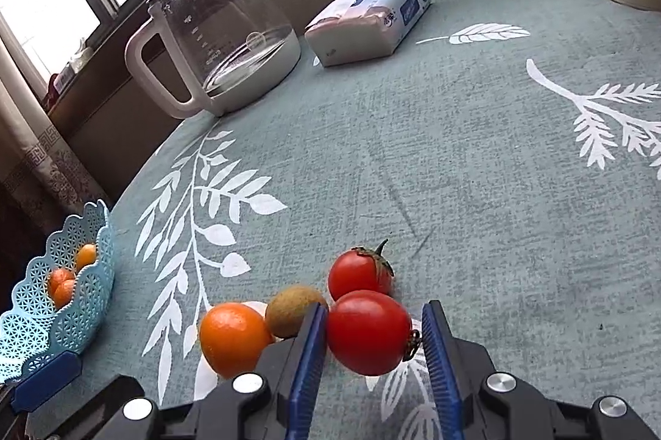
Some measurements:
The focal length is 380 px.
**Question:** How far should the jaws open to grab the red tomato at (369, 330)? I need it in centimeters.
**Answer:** Best guess: 2.7 centimetres.

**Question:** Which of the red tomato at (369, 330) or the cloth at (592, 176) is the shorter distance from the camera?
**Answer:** The nearer one is the red tomato.

